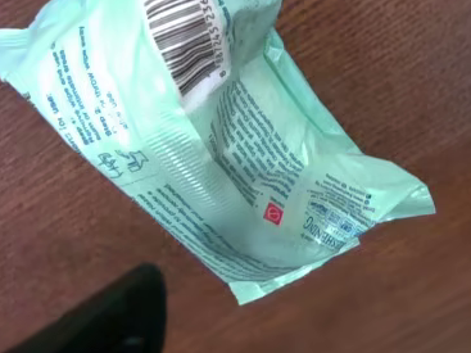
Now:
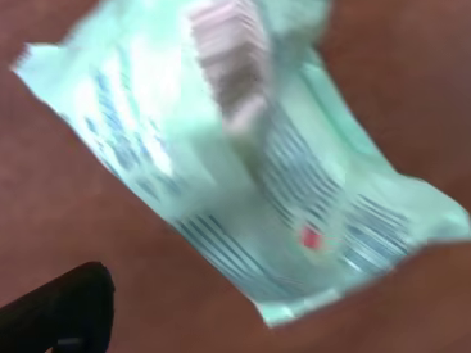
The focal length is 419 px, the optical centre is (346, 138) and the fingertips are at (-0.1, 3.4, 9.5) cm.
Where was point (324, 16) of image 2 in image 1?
out of view
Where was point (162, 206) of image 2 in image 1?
[124, 180]
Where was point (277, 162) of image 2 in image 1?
[240, 141]
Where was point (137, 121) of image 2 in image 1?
[97, 97]
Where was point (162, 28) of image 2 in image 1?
[118, 7]
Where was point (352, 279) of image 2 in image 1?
[318, 255]
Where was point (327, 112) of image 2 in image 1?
[291, 92]
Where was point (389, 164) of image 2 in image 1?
[355, 146]
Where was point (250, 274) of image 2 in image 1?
[219, 251]
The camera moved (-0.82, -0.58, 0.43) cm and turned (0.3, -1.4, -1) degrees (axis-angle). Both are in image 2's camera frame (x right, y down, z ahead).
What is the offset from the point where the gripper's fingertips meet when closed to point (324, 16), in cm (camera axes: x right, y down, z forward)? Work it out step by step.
Match in image 1: out of view, so can't triangulate
Estimated depth ≈ 10.2 cm
Right of the camera = (x - centre x) · depth / focal length = (324 - 346) · 10.2 / 419 = -0.5 cm
Down from the camera = (y - centre y) · depth / focal length = (16 - 138) · 10.2 / 419 = -3.0 cm
Offset = (right, down, depth) - fingertips = (-0.5, -3.0, 10.2) - (-0.1, 3.4, 9.5) = (-0.4, -6.4, 0.7) cm
Between the fingers? no
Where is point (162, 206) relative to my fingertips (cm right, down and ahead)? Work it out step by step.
Match in image 1: (124, 180)
Lens distortion: small
With the camera's turn undone = (124, 180) rotated by (-0.3, 1.4, 1) degrees = (136, 178)
Parallax in y = 178 - 206 = -28 px
Pixels from centre = 178 - 138 = 40 px
Depth = (focal length · move down - pixels from centre · move ahead) / parallax = (419 · (-0.58) - 40 · 0.43) / (-28) = (-243.02 - 17.2) / (-28) = -260.22 / (-28) = 9.3 cm
Right of the camera = (x - centre x) · depth / focal length = (162 - 346) · 9.3 / 419 = -4.1 cm
Down from the camera = (y - centre y) · depth / focal length = (206 - 138) · 9.3 / 419 = 1.5 cm
Offset = (right, down, depth) - fingertips = (-4.1, 1.5, 9.3) - (-0.1, 3.4, 9.5) = (-4.0, -1.9, -0.2) cm
Between the fingers? maybe
